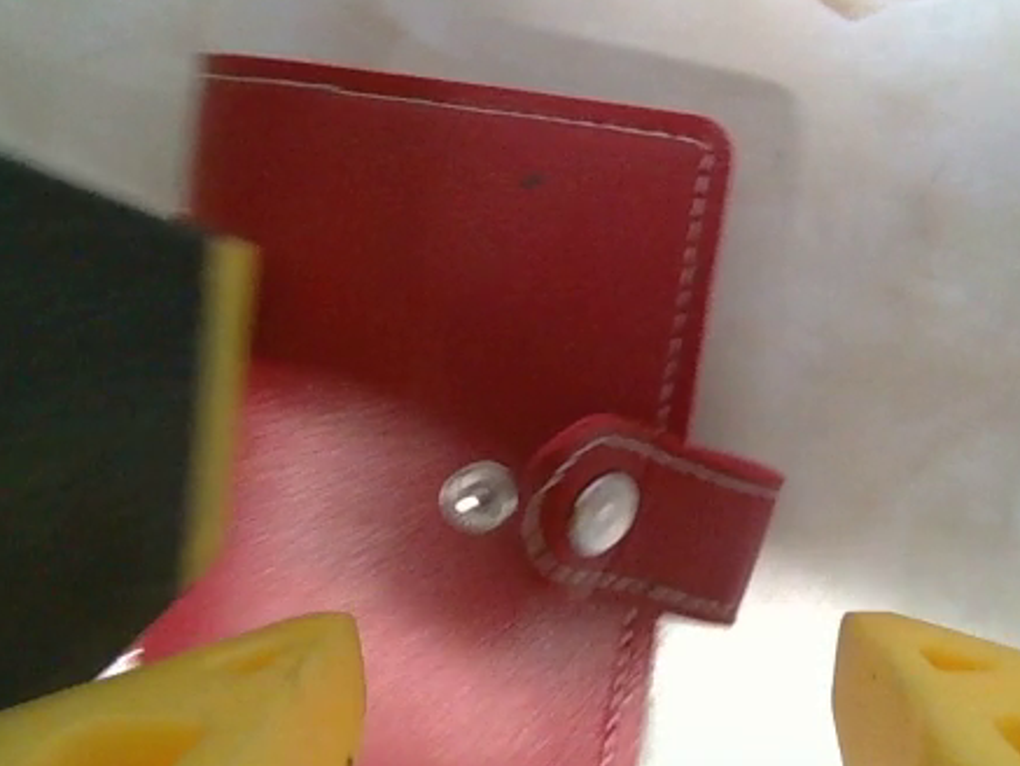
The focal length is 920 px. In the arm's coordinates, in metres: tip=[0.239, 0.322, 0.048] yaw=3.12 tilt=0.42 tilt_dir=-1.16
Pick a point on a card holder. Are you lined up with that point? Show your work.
Card holder: at (465, 442)
Spot straight below the gripper: (632, 577)
Gap right in the picture ≈ -0.022 m
Gap up in the picture ≈ 0.017 m
Picture right, in the arm's axes = (cos(yaw), sin(yaw)) = (cos(3.12), sin(3.12)) = (-1.000, 0.022)
Picture up, in the arm's axes = (-sin(yaw), cos(yaw)) = (-0.022, -1.000)
Move = gap right × picture right + gap up × picture up = -0.022 × (-1.000, 0.022) + 0.017 × (-0.022, -1.000) = (0.022, -0.017) m
Goal = tip + move = (0.239, 0.322) + (0.022, -0.017) = (0.261, 0.305) m
Distance to move = √(0.022² + (-0.017)²) = 0.028 m
Lined up (within 0.02 m)? 0.028 ≥ 0.02, so no
